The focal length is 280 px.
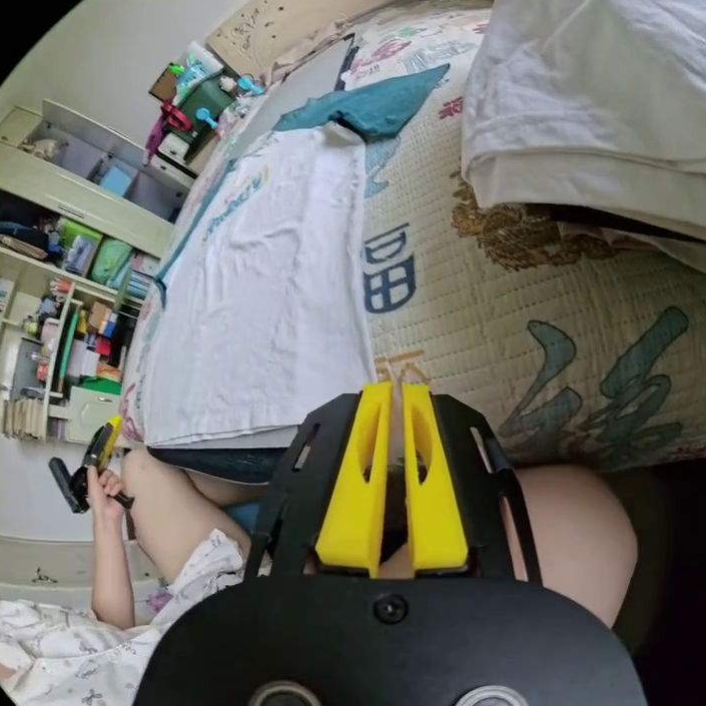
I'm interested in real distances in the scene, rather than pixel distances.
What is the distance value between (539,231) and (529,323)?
0.282 feet

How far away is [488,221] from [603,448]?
229 millimetres

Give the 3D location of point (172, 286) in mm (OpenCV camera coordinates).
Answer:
(-496, -192, 691)

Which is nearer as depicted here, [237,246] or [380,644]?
[380,644]

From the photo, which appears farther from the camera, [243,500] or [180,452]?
[243,500]

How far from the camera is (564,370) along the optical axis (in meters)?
0.168

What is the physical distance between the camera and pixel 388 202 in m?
0.304

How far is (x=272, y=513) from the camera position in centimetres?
6.7

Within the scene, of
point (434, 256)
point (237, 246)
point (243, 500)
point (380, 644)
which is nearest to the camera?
point (380, 644)

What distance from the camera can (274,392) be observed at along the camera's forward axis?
0.297 m

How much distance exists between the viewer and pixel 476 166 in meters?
0.136

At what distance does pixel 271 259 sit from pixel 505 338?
1.037ft

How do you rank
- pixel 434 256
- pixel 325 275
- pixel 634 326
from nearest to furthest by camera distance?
pixel 634 326, pixel 434 256, pixel 325 275

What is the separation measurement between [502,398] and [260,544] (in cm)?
20.0

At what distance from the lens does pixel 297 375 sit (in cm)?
28.6

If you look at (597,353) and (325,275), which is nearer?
(597,353)

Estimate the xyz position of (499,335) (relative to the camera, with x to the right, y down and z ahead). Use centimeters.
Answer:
(11.0, -1.6, 19.5)

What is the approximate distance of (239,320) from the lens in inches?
15.14

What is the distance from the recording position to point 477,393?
0.207m

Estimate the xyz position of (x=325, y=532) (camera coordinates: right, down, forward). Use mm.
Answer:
(-8, 43, 60)

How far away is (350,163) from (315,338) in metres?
0.276

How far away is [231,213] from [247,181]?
0.093m

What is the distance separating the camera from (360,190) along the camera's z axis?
33.6 cm
